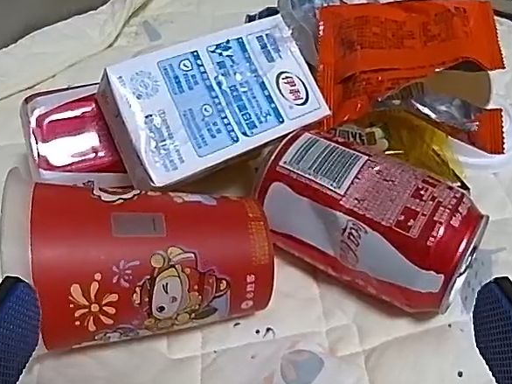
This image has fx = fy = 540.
(1) If you average the pixel positions of the red cup and the wrapper, is the result to the right or left of the red cup?
Solution: right
(2) If the red cup is pushed straight away from the wrapper, which way does the red cup slide in the image, right or left?
Solution: left
